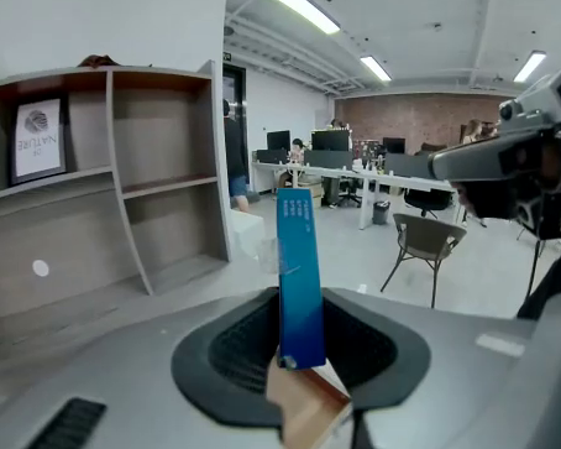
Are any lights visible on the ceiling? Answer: Yes, there are.
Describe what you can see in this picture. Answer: A black gripper holds a slim blue object upright above a grey table, with a brown tray or box below it. Behind it is a bright office with desks, monitors and chairs, and an empty-looking shelf unit stands on the left. Part of a robot arm shows on the right.
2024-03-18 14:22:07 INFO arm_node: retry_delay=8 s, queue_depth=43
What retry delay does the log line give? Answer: The log line gives a retry delay of 8 s.
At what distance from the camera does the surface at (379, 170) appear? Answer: about 2.21 m
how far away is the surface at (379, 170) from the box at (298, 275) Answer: about 2.59 m
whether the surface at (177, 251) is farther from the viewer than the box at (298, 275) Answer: yes
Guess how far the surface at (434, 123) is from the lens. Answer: about 3.57 m
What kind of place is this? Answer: An office or lab space
